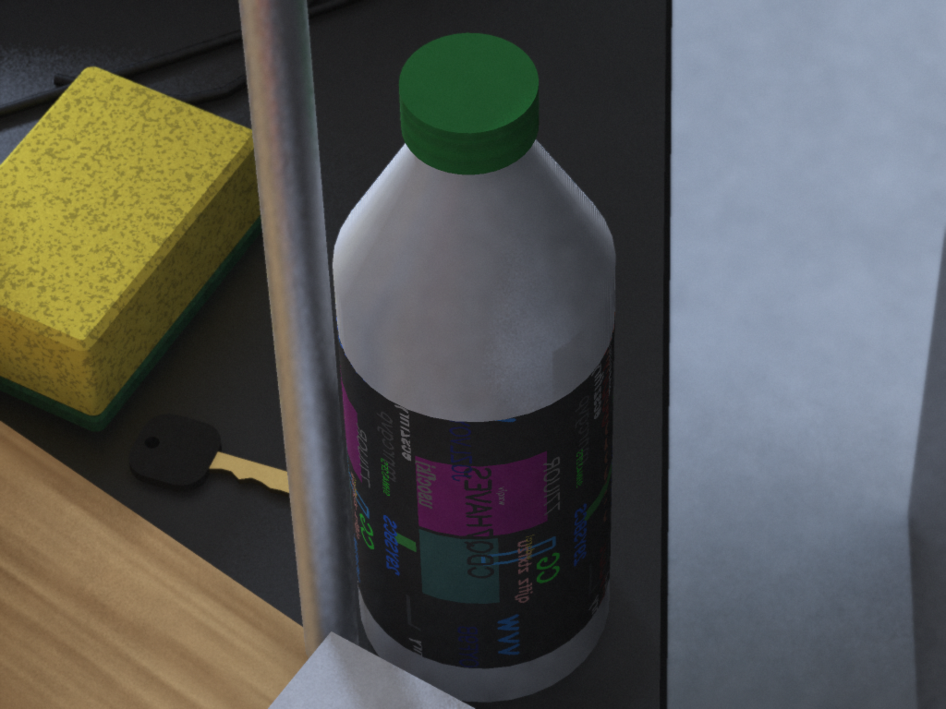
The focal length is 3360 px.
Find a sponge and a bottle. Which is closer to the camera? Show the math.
Sponge: at (115, 240), depth ≈ 89.8 cm
Bottle: at (478, 386), depth ≈ 74.8 cm
Compare the depths: 74.8 < 89.8
Closer to the camera: bottle
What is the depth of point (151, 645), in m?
0.839
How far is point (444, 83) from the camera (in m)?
0.720
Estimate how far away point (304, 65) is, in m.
0.674
